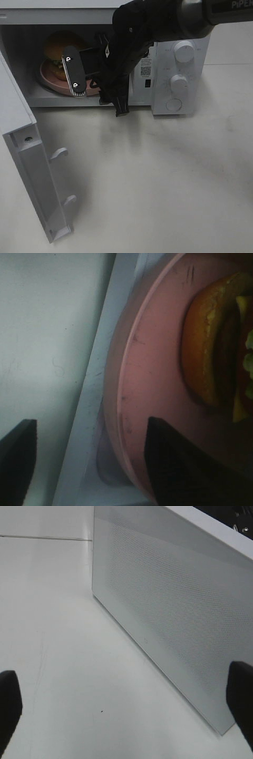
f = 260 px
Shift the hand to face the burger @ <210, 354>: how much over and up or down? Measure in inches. 3.6 inches to the right, then 0.4 inches up
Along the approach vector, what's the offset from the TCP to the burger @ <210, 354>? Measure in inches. 3.6 inches
